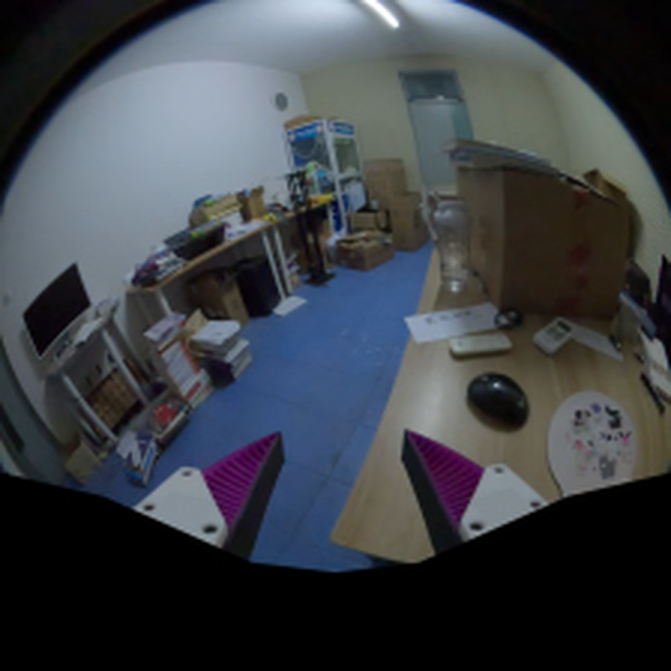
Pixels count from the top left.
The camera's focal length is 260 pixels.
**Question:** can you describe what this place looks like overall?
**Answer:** it's a cluttered office or workroom with a blue floor and pale walls. desks piled with items run along the left side, with stacks of books and papers on the floor, and cardboard boxes sit toward the back. a wooden desk on the right holds a computer mouse, a clear pitcher and a big cardboard box.

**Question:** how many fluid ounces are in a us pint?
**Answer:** there are 16 us fluid ounces in a us pint.

**Question:** Can you tell how far the wooden desk @ <393, 483> is from the camera? Roughly is fine.
**Answer:** 264 mm

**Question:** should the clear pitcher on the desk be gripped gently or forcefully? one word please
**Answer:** gently

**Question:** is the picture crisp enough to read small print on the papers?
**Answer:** no, the image is soft and low resolution, so small print can't be read.

